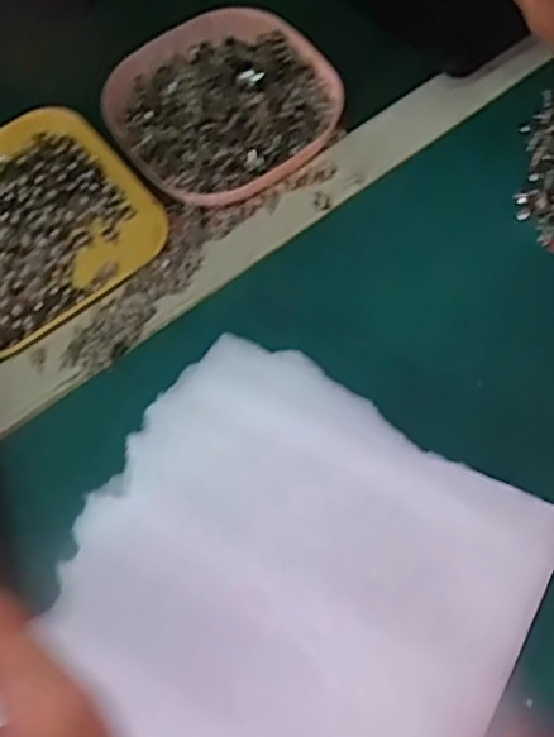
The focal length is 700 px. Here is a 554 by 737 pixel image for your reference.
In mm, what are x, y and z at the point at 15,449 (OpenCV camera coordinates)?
(-140, 44, 378)

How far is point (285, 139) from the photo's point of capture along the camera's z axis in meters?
0.460

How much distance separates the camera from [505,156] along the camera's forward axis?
447mm

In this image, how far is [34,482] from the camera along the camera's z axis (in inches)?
14.50

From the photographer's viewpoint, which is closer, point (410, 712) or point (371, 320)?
point (410, 712)

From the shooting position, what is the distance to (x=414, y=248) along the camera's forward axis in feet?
1.371

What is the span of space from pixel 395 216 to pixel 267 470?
17.3cm

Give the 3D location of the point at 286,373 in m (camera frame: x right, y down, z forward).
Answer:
(0.005, 0.003, 0.383)

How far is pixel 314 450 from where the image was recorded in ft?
1.195

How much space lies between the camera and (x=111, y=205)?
456 millimetres

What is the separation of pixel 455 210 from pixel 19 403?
278 millimetres

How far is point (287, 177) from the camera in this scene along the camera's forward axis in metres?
0.448

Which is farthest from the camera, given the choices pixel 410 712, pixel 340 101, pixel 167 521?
pixel 340 101

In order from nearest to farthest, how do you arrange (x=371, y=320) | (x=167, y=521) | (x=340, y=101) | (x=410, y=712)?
(x=410, y=712), (x=167, y=521), (x=371, y=320), (x=340, y=101)

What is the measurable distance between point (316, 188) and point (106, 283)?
0.142 meters

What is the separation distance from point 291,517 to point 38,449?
0.464 feet

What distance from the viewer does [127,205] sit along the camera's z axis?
0.455 meters

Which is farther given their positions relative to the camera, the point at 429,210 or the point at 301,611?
the point at 429,210

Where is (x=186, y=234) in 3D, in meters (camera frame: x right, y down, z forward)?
(-0.055, -0.081, 0.431)

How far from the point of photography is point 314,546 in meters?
0.350

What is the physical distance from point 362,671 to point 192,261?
24.9cm

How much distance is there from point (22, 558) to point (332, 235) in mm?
249

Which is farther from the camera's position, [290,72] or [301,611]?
[290,72]
